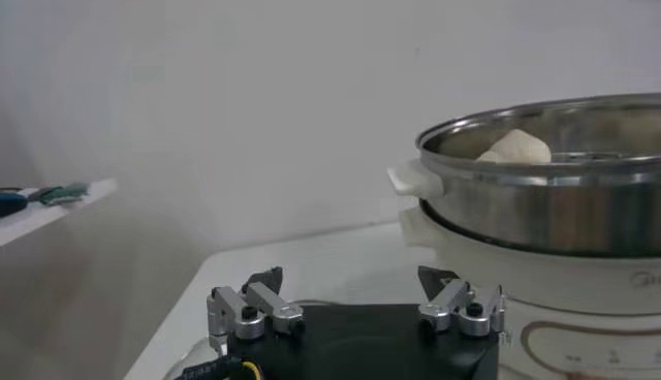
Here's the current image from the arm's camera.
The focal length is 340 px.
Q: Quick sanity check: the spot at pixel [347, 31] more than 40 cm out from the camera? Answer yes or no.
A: yes
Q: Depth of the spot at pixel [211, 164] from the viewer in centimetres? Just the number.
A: 67.7
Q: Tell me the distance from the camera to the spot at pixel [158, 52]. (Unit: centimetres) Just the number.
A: 61.0
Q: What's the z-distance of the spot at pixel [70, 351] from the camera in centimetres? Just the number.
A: 82.0
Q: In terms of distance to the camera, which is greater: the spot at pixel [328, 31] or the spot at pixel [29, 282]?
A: spot at pixel [29, 282]
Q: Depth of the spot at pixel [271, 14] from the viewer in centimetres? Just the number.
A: 59.1
